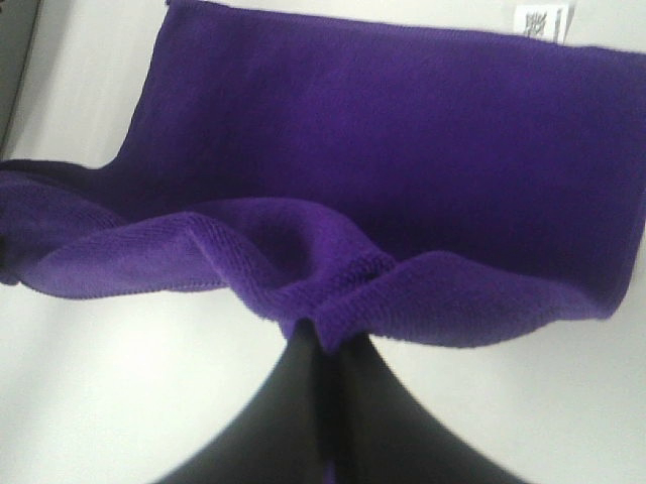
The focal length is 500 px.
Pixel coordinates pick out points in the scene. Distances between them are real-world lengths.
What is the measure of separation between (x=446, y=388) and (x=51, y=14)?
0.38 m

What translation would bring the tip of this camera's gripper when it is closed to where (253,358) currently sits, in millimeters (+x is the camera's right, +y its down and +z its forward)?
(-40, 46, 170)

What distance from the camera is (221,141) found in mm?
299

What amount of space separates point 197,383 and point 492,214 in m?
0.20

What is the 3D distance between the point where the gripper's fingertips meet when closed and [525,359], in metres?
0.15

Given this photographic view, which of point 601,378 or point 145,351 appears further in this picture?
point 145,351

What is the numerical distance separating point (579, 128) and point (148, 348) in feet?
0.89

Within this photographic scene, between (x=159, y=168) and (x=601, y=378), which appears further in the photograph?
(x=159, y=168)

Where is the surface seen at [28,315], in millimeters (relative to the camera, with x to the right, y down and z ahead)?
(-216, 66, 374)

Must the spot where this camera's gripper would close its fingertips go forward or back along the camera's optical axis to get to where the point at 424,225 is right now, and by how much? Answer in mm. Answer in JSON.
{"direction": "forward", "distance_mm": 128}

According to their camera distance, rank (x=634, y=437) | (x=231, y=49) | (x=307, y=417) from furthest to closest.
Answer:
(x=231, y=49), (x=634, y=437), (x=307, y=417)

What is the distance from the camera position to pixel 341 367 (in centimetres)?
9.4

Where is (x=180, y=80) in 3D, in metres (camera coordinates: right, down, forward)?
(-0.088, -0.090, 0.314)

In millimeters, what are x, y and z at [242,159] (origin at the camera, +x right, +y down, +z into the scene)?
(-47, -38, 293)

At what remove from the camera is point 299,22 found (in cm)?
29.3

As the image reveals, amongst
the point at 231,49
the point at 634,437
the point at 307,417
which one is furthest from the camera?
the point at 231,49

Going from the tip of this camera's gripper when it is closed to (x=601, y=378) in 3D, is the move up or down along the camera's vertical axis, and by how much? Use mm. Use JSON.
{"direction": "down", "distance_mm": 36}

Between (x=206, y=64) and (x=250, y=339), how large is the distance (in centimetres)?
16.7

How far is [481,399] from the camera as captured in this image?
23.9 cm

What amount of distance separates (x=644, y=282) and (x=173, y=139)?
0.26m

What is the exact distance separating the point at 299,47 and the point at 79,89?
0.18 meters

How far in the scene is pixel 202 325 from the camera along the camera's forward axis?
0.31 metres

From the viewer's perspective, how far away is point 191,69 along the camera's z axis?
12.28 inches

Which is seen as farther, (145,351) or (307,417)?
(145,351)

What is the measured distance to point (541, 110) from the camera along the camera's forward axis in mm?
236

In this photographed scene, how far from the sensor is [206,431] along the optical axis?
0.983ft

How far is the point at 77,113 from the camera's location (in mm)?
366
